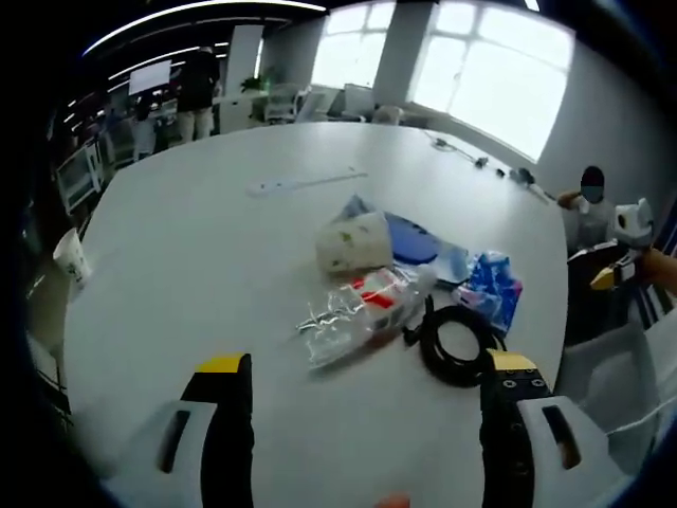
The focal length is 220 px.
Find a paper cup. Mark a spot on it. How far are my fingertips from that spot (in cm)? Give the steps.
Where the fingertips would meet: pixel (356, 347), depth: about 12.4 cm
Paper cup: pixel (353, 243), depth: about 24.0 cm
Ahead = object depth - fingertip depth = 24.0 - 12.4 = 11.6 cm
Right of the fingertips: about -0.5 cm
Down from the fingertips: about -6.9 cm
Total distance = sqrt(ahead^2 + right^2 + down^2) = sqrt(11.6^2 + (-0.5)^2 + (-6.9)^2) = 13.5 cm
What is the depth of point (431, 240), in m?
0.358
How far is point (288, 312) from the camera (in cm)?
22.8
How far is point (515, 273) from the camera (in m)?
0.367
